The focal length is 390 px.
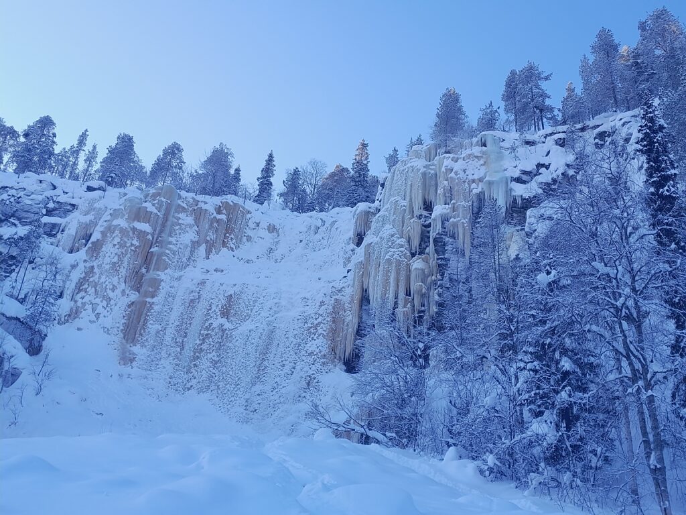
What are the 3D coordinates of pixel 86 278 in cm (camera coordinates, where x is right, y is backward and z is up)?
(-1783, -2738, -146)

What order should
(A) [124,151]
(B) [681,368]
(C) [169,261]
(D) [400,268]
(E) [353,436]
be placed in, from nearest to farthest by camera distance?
(B) [681,368], (E) [353,436], (D) [400,268], (C) [169,261], (A) [124,151]

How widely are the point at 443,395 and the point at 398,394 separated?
2381mm

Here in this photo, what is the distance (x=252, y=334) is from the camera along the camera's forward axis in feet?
86.4

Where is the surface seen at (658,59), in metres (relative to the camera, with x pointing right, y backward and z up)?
(22.41, -28.05, 14.07)

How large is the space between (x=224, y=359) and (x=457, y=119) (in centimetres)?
2949

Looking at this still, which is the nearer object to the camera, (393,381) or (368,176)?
(393,381)

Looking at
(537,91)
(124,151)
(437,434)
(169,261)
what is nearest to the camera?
(437,434)

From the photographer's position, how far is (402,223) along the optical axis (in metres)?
25.4

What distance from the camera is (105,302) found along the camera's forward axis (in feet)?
88.5

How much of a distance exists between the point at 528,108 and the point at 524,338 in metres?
30.3

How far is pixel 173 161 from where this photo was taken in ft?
151

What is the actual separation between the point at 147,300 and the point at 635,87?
37.8 meters

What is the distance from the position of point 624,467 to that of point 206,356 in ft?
75.1

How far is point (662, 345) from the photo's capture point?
8.95m

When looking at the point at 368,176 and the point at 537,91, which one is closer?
the point at 537,91

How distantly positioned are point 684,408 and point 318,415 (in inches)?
551

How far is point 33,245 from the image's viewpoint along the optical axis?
1092 inches

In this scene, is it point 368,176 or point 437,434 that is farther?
point 368,176

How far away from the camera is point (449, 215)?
2378cm

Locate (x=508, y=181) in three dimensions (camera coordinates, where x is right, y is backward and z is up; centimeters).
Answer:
(969, -2316, 446)

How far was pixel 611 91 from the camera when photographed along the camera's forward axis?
102 ft

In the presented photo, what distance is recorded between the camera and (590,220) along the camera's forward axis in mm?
9328
